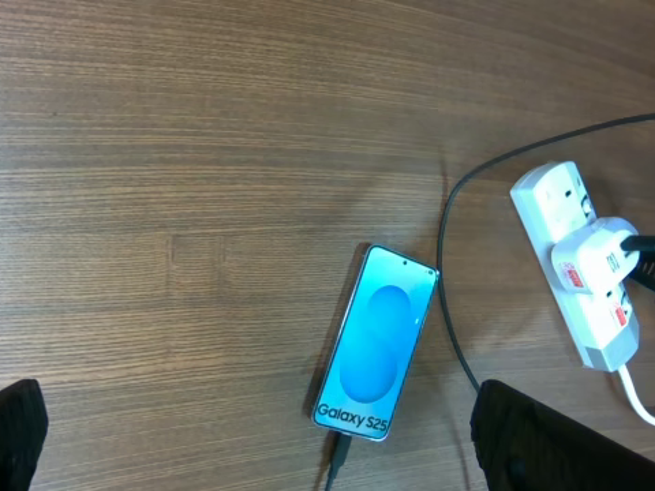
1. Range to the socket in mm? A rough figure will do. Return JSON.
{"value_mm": 374}
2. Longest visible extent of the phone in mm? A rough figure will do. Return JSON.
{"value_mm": 145}
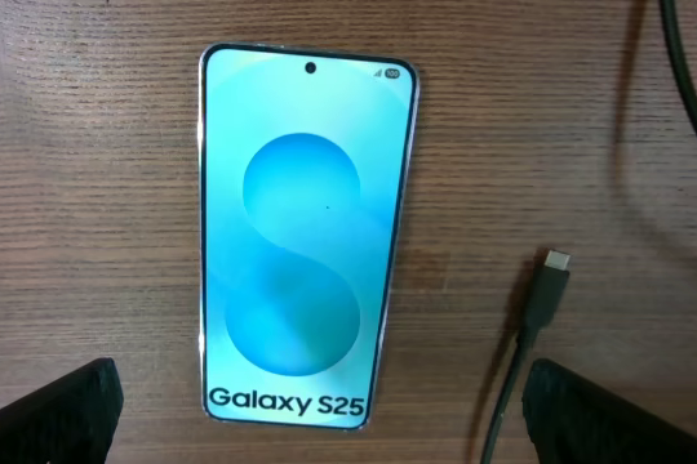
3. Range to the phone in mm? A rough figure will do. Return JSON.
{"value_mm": 139}
